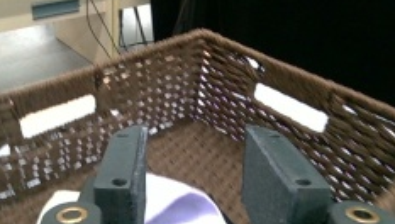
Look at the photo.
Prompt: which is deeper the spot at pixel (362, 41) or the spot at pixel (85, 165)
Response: The spot at pixel (362, 41)

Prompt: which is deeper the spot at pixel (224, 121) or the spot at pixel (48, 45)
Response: The spot at pixel (48, 45)

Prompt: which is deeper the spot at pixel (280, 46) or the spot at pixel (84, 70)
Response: The spot at pixel (280, 46)

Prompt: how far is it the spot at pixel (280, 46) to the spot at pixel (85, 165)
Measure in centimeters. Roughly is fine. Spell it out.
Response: One hundred twenty-nine centimetres

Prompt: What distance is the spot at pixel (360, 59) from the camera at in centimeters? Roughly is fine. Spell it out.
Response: One hundred thirty-two centimetres

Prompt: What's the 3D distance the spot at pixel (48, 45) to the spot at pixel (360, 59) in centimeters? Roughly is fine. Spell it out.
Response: One hundred sixty-one centimetres

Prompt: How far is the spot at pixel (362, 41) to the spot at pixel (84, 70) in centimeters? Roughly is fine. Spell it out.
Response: One hundred eighteen centimetres

